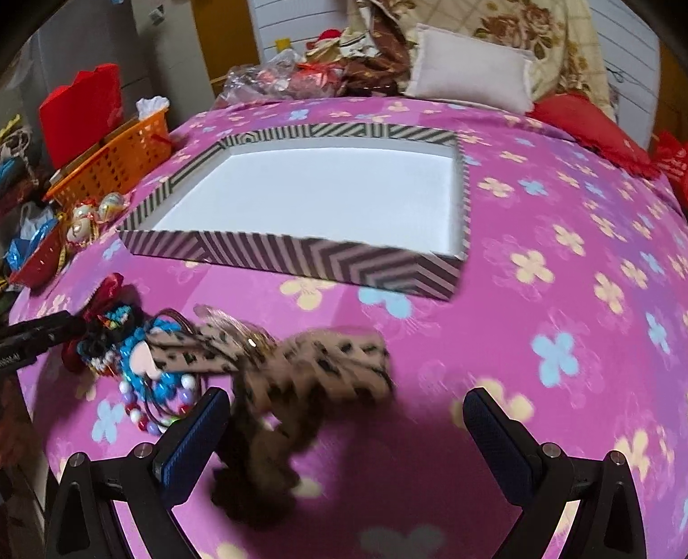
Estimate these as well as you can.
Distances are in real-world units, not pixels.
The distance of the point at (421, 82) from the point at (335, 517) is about 0.99 meters.
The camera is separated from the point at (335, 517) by 0.09 meters.
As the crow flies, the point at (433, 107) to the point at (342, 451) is 0.59 meters.
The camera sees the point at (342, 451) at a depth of 0.11 meters.
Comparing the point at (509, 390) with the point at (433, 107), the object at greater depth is the point at (433, 107).
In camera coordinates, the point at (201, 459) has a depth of 0.07 meters.
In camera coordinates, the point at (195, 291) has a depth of 0.19 meters.
